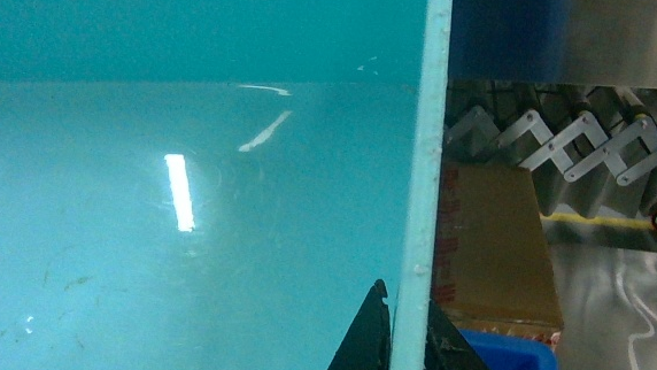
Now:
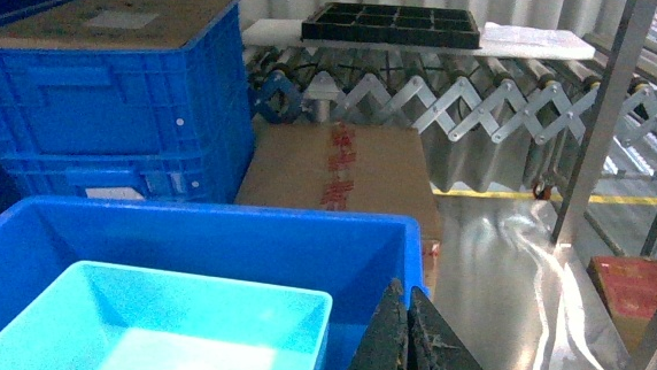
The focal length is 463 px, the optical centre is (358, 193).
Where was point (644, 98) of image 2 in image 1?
out of view
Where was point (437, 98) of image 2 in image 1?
[553, 134]
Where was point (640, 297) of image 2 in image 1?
out of view
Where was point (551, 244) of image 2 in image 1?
out of view
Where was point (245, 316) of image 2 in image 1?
out of view
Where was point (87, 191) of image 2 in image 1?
hidden
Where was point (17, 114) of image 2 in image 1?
hidden
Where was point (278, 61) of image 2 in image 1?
hidden
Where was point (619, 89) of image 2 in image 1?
out of view
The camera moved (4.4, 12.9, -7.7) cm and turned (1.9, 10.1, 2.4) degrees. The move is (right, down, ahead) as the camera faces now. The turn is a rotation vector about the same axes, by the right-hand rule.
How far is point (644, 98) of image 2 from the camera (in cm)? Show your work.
In image 1: out of view, so can't triangulate
Depth by eye ≈ 113.6 cm
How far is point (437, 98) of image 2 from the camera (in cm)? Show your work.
In image 1: (553, 134)
Lens distortion: small
Without the rotation = (553, 134) rotated by (-1.9, -10.1, -2.4) degrees = (460, 146)
Parallax in y = 146 - 98 = 48 px
Pixels from centre = 146 - 193 = -47 px
Depth = (focal length · move down - pixels from centre · move ahead) / parallax = (463 · 12.9 - (-47) · (-7.7)) / 48 = (5972.7 - 361.9) / 48 = 5610.8 / 48 = 116.9 cm
